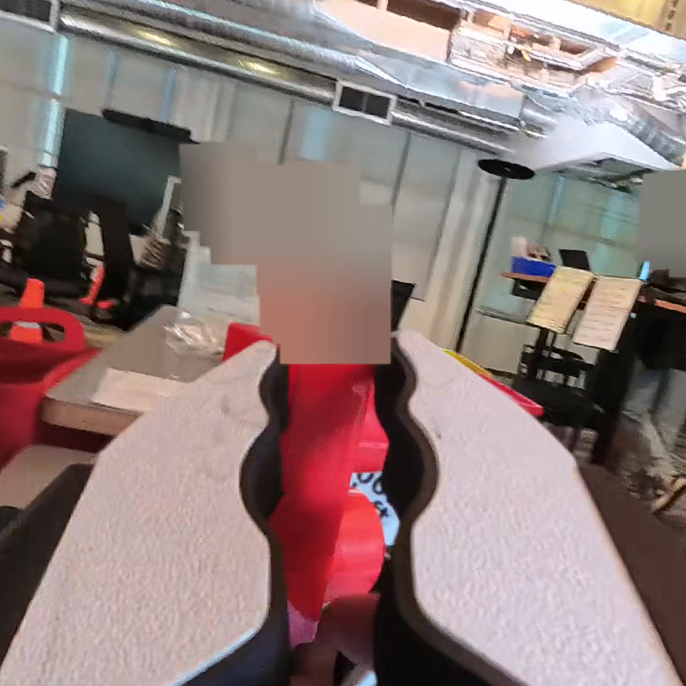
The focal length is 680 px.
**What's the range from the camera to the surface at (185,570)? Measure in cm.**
7.6

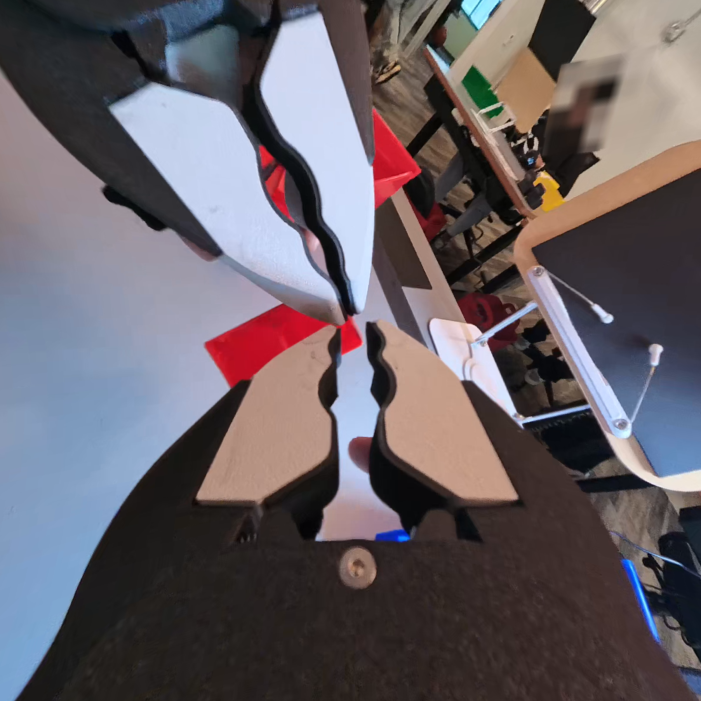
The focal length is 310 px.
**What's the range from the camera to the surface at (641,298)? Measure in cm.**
33.6

